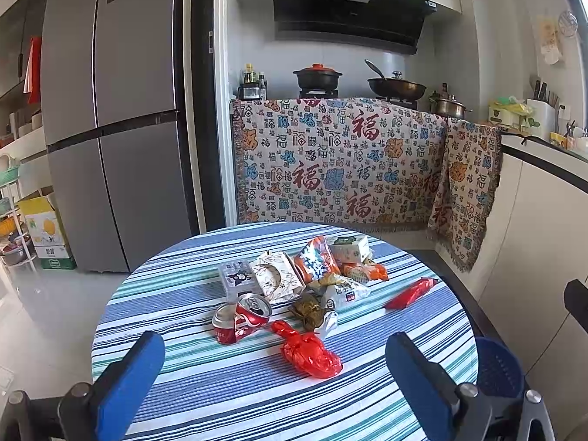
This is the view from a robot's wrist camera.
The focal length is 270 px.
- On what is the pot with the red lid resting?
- On a stove burner.
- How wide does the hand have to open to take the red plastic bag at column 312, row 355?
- 1.9 inches.
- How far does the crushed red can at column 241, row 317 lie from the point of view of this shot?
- 14.0 inches.
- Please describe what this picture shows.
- The picture shows a kitchen in which a round table with a striped covering holds an assortment of crumpled packaging and other litter, with a gripper visible in the foreground.
